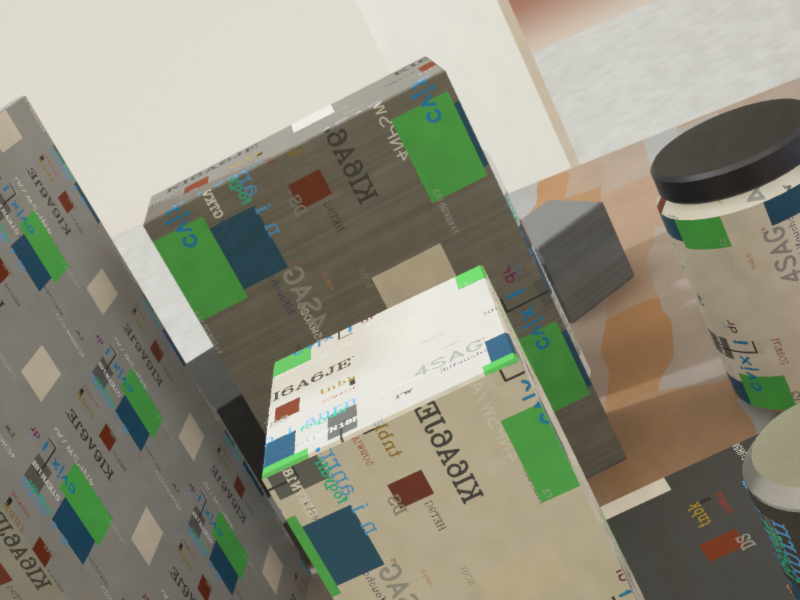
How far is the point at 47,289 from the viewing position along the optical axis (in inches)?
20.42

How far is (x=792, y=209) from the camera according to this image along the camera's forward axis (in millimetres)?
542

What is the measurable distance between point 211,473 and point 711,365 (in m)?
0.28

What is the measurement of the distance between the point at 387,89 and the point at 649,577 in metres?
0.25

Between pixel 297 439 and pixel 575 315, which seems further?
pixel 575 315

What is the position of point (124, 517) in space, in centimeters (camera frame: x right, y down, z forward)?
(-11.5, 9.1, 50.4)

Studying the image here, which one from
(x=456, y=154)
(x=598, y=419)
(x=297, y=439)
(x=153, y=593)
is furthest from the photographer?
(x=598, y=419)

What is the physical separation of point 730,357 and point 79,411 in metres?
0.31

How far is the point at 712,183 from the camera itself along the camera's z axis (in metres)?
0.55

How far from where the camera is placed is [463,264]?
0.58 meters

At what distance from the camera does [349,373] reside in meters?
0.33

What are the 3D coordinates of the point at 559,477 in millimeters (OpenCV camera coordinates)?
(39, 44, 298)

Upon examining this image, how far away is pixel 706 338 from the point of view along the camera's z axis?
2.296 feet

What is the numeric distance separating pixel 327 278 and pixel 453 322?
0.839 ft

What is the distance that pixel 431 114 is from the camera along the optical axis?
557 mm

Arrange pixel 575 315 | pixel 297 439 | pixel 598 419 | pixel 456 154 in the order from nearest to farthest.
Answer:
pixel 297 439, pixel 456 154, pixel 598 419, pixel 575 315

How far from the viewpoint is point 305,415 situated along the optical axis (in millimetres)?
314

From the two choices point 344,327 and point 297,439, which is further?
point 344,327

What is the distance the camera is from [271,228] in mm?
563

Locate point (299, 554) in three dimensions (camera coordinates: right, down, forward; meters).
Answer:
(-0.055, 0.140, 0.663)

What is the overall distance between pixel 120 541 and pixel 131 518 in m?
0.02

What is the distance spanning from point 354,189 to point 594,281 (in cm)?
28.7

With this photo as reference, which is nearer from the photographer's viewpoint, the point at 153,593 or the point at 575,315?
the point at 153,593
